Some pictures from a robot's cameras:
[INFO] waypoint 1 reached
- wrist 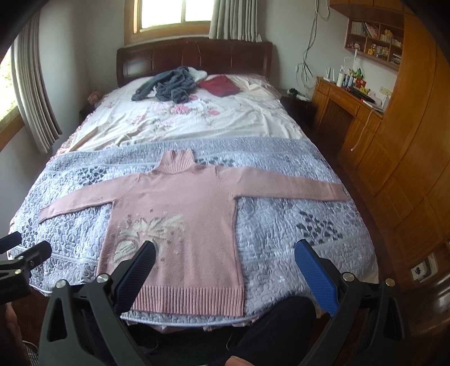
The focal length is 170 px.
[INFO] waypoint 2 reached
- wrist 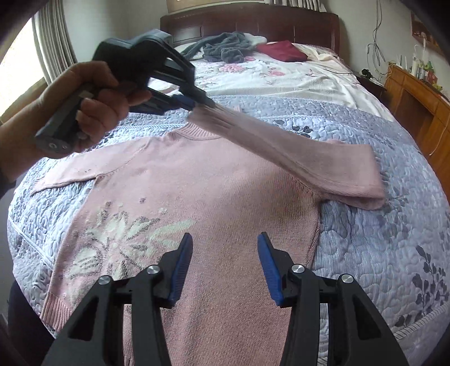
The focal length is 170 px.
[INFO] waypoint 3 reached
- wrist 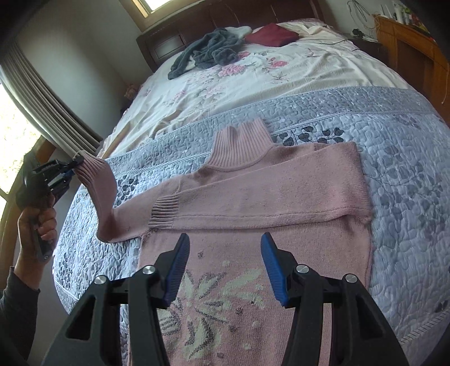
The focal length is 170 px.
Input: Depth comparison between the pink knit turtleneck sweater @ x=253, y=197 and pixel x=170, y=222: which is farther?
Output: Pixel x=170, y=222.
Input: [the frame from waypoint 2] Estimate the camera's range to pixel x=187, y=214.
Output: 255 mm.
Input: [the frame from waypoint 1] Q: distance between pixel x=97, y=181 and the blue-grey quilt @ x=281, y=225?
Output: 779 mm.
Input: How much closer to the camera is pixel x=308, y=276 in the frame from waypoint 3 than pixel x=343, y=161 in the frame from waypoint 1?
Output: 1489 mm.
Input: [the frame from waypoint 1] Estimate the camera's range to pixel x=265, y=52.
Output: 1437 mm.
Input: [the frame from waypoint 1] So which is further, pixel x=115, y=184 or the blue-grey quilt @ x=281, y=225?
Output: Pixel x=115, y=184.
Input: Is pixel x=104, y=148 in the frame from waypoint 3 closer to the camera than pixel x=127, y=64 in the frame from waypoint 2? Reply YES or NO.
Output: NO.
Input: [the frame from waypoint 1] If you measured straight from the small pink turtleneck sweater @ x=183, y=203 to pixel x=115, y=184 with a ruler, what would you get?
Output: 327 mm.
